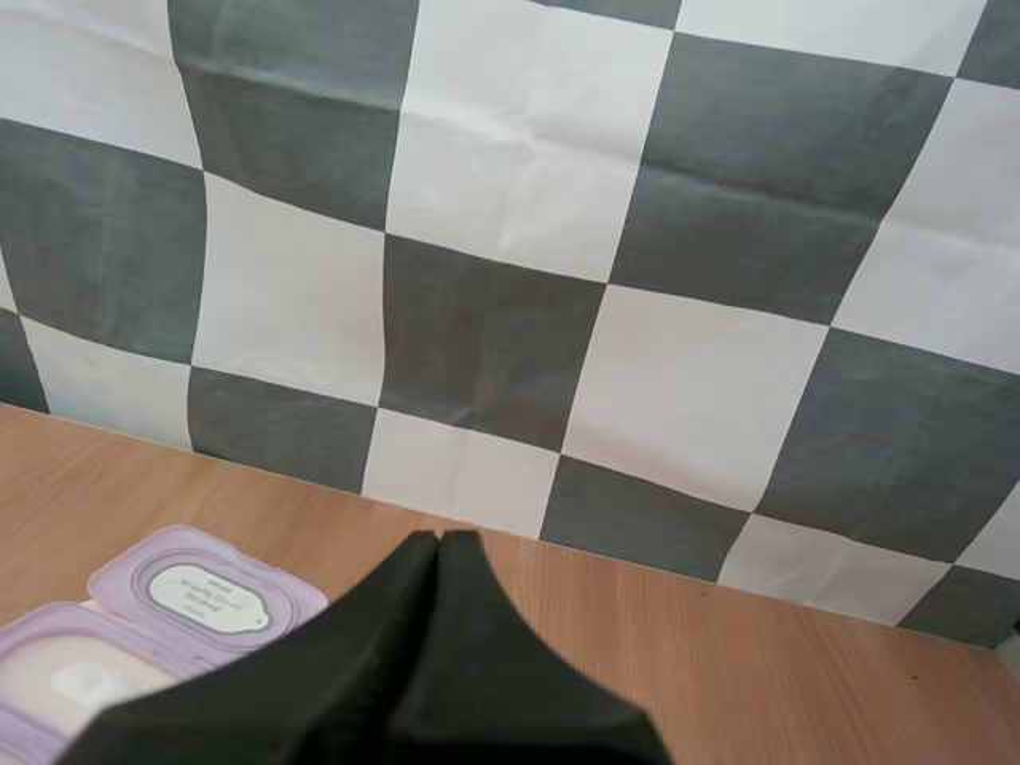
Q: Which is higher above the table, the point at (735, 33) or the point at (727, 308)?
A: the point at (735, 33)
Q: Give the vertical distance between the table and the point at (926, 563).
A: 8 cm
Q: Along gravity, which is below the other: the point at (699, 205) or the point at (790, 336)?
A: the point at (790, 336)
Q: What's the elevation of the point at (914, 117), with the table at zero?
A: 37 cm
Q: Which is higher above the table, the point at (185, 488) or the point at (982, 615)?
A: the point at (982, 615)
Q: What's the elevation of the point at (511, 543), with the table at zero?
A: 0 cm
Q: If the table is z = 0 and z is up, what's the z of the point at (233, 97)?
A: 29 cm
